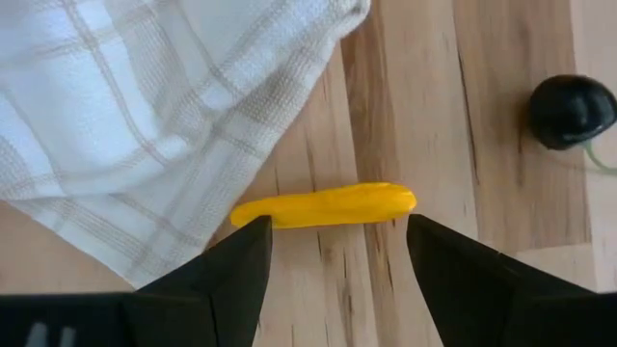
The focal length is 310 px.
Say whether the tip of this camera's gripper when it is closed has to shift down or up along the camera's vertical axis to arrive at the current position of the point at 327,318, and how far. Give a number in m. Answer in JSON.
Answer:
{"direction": "down", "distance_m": 0.038}

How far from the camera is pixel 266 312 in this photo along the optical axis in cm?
12.2

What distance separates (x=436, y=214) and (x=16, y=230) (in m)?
0.163

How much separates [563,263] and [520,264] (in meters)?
0.074

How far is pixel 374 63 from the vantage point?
117mm

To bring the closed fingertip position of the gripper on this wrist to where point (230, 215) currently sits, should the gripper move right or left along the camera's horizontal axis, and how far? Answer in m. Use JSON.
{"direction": "left", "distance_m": 0.042}

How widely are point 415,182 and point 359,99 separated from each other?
0.038m

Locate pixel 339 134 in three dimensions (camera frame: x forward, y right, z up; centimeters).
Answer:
(11.9, 1.0, 1.5)

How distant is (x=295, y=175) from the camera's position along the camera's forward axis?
0.120 meters

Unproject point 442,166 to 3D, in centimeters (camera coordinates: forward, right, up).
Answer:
(11.9, 4.8, 0.3)

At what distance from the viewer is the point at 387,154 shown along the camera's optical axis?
119 millimetres

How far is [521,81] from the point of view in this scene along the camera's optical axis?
0.117 meters

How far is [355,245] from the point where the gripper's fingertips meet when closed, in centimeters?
1.6

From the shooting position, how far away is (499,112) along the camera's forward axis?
117 mm

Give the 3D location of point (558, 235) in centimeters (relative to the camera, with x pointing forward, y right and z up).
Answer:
(12.0, 9.4, -2.4)

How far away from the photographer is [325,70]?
11.8 cm

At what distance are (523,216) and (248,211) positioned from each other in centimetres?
10.5

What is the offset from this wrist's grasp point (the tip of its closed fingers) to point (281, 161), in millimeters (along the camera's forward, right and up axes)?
(10, -23, 23)

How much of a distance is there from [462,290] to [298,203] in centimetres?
5.7

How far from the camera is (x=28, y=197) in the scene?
108 mm

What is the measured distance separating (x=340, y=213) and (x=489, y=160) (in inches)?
2.41

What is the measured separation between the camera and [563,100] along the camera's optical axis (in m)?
0.103
